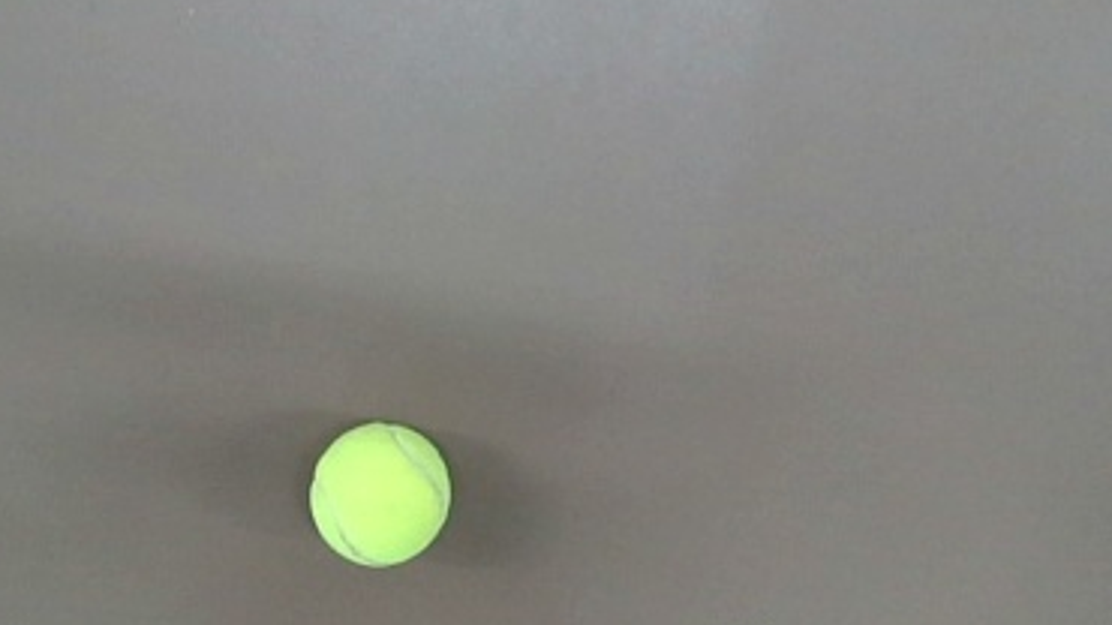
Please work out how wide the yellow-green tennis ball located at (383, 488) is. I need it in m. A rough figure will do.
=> That'd be about 0.06 meters.
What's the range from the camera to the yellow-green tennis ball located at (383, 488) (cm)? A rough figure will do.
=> About 52 centimeters from the camera.
